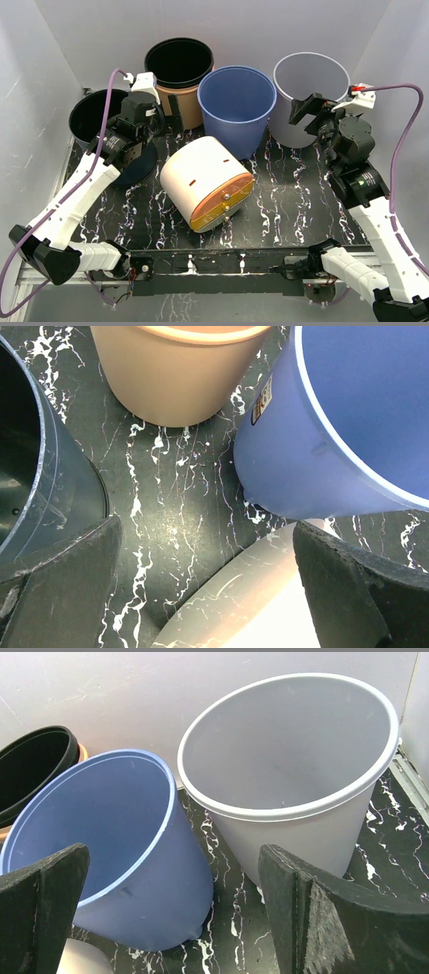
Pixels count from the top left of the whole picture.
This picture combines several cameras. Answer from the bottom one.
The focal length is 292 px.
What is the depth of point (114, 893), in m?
0.289
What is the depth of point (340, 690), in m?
0.368
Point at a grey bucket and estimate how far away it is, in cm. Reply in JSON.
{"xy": [292, 826], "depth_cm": 28.6}
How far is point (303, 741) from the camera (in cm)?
46.3
